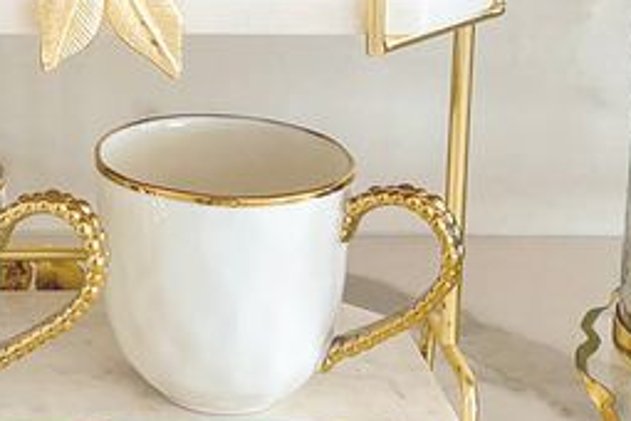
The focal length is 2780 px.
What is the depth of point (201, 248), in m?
0.95
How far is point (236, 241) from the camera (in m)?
0.95
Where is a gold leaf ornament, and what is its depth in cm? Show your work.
Position in the image: (112, 8)
Endpoints: (40, 1), (184, 23)
Size in the image = √((184 − 40)² + (23 − 1)²) = 146 px
Physical size ≈ 4.9 cm
Depth = focal length × physical size ÷ size in the image = 2780 × 4.9 ÷ 146 = 93.3 cm
